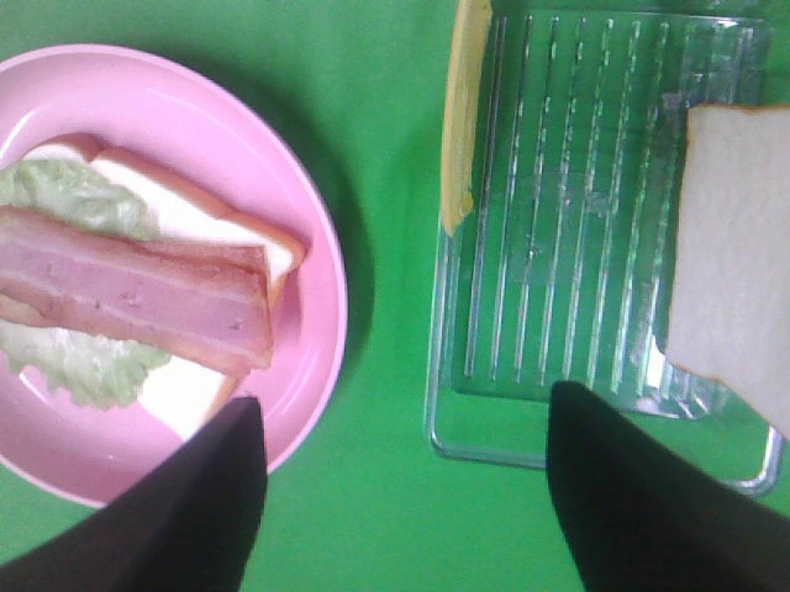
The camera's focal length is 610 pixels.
Q: From the camera, how far is the bacon strip seen at (x=193, y=305), in meters?
A: 0.27 m
Q: What is the Euclidean distance from the gripper fingertips to the top bread slice seen at (x=728, y=336), in meters?
A: 0.16 m
Q: What left-right shift would put the TCP in line with the bacon strip seen at (x=193, y=305), in meters?
A: Left by 0.09 m
